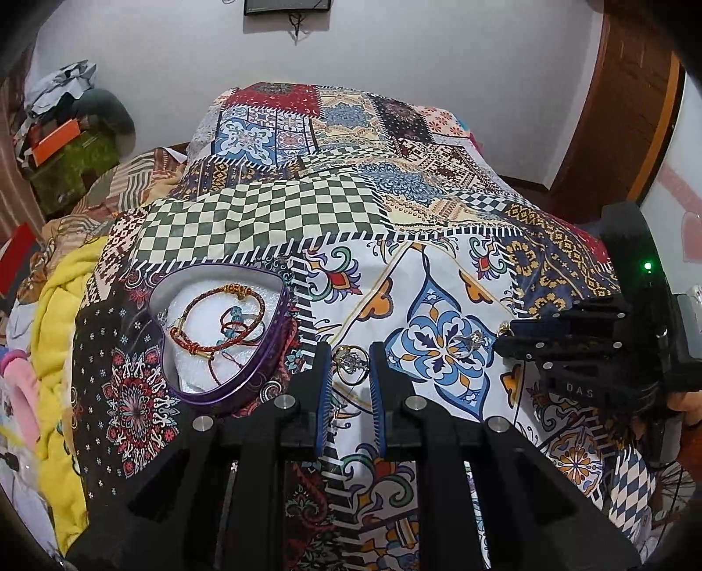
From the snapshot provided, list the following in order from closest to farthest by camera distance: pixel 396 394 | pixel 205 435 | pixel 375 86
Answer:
pixel 205 435 < pixel 396 394 < pixel 375 86

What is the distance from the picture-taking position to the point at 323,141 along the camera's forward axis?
49.8 cm

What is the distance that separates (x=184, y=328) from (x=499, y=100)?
193.1 cm

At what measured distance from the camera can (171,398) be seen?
0.136 metres

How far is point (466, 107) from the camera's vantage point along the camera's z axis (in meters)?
1.289

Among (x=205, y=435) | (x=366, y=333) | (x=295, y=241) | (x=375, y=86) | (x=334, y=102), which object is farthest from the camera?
(x=375, y=86)

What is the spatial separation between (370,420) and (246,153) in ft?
1.514

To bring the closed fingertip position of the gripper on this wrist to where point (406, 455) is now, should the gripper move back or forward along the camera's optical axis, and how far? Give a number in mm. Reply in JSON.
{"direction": "back", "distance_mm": 65}

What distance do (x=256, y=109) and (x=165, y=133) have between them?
110.4 centimetres

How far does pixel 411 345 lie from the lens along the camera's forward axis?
0.188 meters

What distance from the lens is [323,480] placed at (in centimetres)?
11.6

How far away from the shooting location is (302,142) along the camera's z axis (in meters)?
0.506

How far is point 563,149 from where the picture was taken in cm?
147.7

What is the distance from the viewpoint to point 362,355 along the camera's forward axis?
17.6cm

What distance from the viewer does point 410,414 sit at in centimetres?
7.3

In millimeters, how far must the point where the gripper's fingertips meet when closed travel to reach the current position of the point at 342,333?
55

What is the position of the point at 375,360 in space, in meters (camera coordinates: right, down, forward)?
(0.009, 0.032, 0.106)

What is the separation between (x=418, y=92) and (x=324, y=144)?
1142 millimetres

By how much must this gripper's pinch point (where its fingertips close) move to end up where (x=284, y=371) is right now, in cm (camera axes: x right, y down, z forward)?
(-4.3, 2.2, 3.4)

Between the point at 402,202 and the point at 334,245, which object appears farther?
the point at 402,202

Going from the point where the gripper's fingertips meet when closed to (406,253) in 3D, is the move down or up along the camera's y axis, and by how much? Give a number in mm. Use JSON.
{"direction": "up", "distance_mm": 59}

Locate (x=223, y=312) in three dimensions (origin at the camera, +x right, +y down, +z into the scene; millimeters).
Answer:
(-84, 20, 161)

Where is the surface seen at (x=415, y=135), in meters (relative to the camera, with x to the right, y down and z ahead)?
(0.161, -0.373, 0.595)

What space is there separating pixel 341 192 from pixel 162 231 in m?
0.184

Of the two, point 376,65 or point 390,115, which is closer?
point 390,115

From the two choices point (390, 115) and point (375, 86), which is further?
point (375, 86)

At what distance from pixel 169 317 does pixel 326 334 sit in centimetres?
11.1
